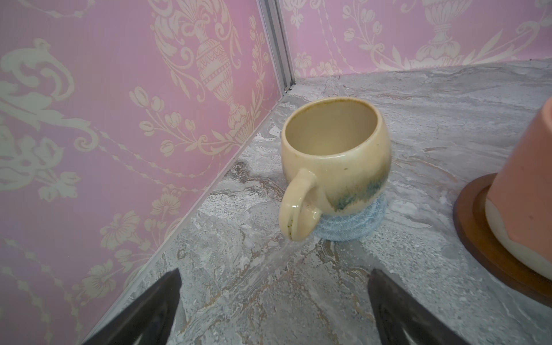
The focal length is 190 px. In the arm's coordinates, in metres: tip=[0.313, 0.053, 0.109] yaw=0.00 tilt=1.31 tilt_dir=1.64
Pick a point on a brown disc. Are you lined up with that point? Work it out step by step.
Brown disc: at (484, 239)
Where the gripper would land if lowered vertically: (301, 328)
Offset right in the picture: about 0.154 m
Offset up in the picture: about 0.042 m
Picture right, in the arm's axes = (cos(yaw), sin(yaw)) = (cos(0.00), sin(0.00)) = (1.000, 0.000)
Picture up, in the arm's axes = (-sin(yaw), cos(yaw)) = (0.000, 1.000)
Move = offset right * picture right + offset up * picture up = 0.154 * (1.000, 0.000) + 0.042 * (0.000, 1.000) = (0.154, 0.042) m
Target = tip + move = (0.313, 0.053) + (0.154, 0.042) = (0.467, 0.095) m
Length of the move = sqrt(0.154^2 + 0.042^2) = 0.160 m
Lined up (within 0.02 m)? 0.160 >= 0.02, so no
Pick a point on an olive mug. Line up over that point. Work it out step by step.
Olive mug: at (334, 155)
Where the gripper would land if lowered vertically: (301, 328)
Offset right in the picture: about 0.048 m
Offset up in the picture: about 0.076 m
Picture right, in the arm's axes = (cos(yaw), sin(yaw)) = (cos(0.00), sin(0.00)) = (1.000, 0.000)
Picture up, in the arm's axes = (-sin(yaw), cos(yaw)) = (0.000, 1.000)
Move = offset right * picture right + offset up * picture up = 0.048 * (1.000, 0.000) + 0.076 * (0.000, 1.000) = (0.048, 0.076) m
Target = tip + move = (0.313, 0.053) + (0.048, 0.076) = (0.361, 0.129) m
Length of the move = sqrt(0.048^2 + 0.076^2) = 0.090 m
Lined up to begin with (within 0.02 m)? 0.090 >= 0.02, so no
